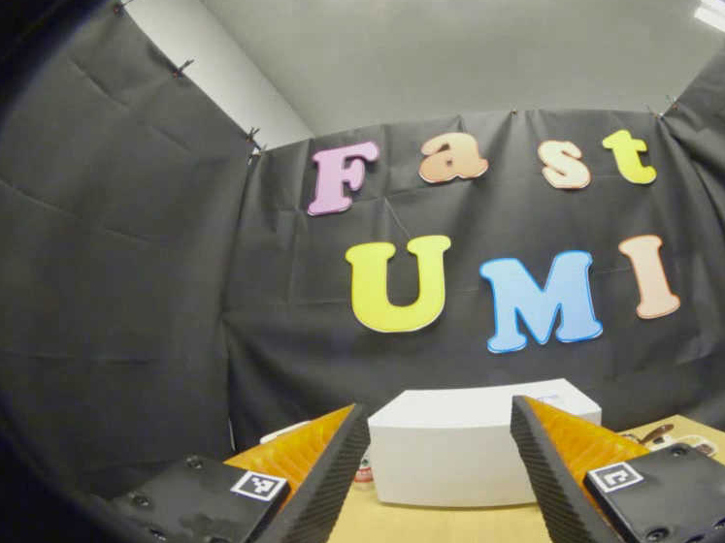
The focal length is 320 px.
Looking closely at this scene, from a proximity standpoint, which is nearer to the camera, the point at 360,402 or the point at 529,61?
the point at 360,402

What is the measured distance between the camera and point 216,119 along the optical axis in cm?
120.6

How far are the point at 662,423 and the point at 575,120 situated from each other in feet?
4.648

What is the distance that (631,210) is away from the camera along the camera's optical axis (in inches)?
30.38

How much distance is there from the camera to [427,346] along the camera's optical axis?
0.881 m

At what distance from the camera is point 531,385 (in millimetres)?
620

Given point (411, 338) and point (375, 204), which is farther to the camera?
point (375, 204)

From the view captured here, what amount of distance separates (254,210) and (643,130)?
182.2cm

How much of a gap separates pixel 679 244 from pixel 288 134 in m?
2.963

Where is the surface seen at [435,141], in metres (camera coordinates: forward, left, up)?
(1.155, -0.278, 0.615)

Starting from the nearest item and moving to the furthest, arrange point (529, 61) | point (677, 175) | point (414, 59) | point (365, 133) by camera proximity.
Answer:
point (677, 175), point (365, 133), point (529, 61), point (414, 59)

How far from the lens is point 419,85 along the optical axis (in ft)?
7.285

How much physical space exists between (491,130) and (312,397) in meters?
1.342

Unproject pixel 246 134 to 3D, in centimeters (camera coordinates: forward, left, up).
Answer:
(141.7, 65.6, 79.4)

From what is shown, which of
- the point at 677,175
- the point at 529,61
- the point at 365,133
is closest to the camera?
the point at 677,175

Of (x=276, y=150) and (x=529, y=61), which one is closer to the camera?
(x=276, y=150)

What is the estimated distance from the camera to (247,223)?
4.028 feet

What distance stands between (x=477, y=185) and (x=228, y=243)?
0.990 metres

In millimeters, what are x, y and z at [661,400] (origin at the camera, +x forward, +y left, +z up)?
(520, -852, -470)

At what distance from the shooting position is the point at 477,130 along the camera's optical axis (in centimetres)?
111.7

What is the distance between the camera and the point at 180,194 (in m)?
0.982

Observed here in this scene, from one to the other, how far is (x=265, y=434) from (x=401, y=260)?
2.842 ft

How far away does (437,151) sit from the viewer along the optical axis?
1.130 metres
